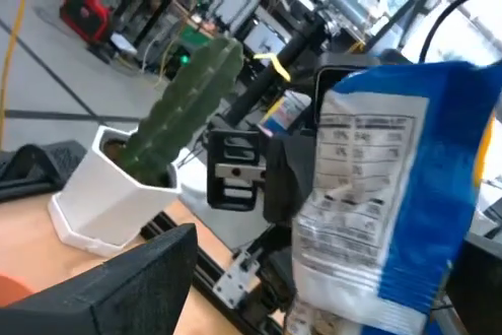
Input: Which way, right or left, should the packet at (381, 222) be shifted to be centred horizontally in the image?
Output: left
Input: Imagine someone sliding the packet over to the white pot at (102, 208). Right or left, in the image?
Output: left
Input: Is advancing the gripper 50 cm enough to take its fingertips past the white pot at (102, 208)?
Output: Yes.
Input: does moving the packet to the white pot at (102, 208) mean bringing it closer to the camera or farther from the camera?
Output: farther
Input: To steer the gripper toward the packet, which vertical direction in the image is correct?
Output: up
